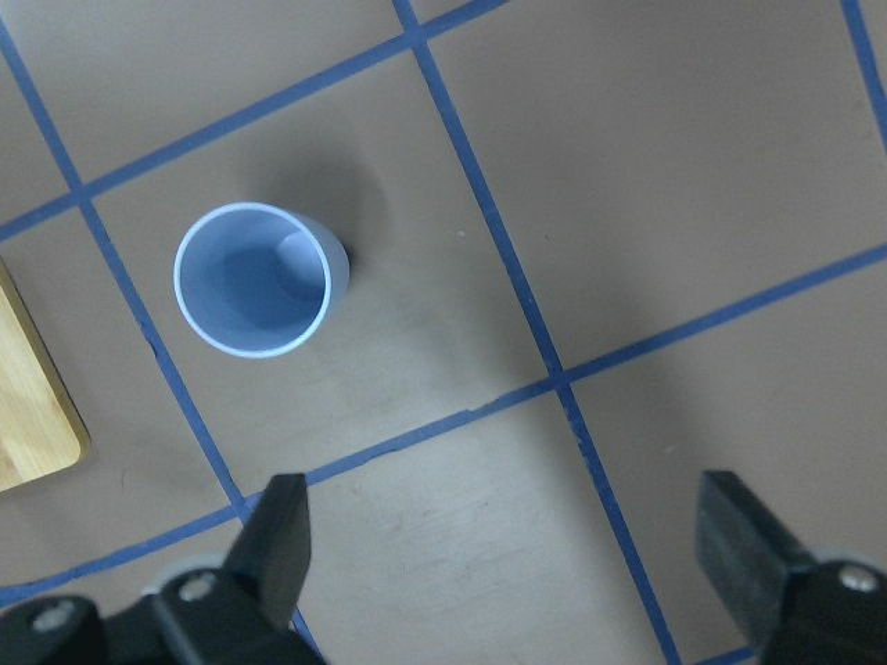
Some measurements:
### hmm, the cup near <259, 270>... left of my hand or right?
left

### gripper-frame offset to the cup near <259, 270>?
left 14.0 cm, then up 2.4 cm, then forward 25.6 cm

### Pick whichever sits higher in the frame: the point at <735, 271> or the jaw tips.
the point at <735, 271>

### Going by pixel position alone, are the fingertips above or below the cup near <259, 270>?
below

